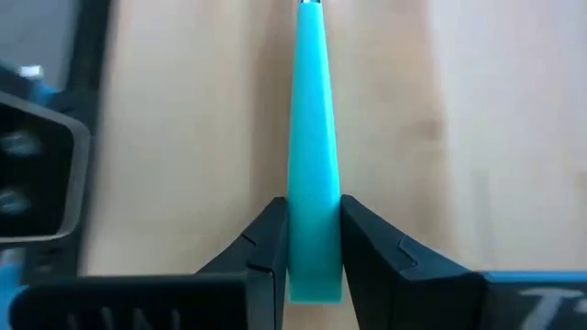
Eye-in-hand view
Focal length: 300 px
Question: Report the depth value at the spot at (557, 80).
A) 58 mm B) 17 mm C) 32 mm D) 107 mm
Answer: D

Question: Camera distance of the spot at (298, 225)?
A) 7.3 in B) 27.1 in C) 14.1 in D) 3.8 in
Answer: D

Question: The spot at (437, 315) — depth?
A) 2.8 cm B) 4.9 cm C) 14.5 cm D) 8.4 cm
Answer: B

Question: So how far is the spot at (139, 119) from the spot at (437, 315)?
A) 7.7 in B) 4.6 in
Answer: B

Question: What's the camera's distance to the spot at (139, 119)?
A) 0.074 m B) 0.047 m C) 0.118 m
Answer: C

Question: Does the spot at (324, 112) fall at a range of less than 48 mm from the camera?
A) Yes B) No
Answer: B

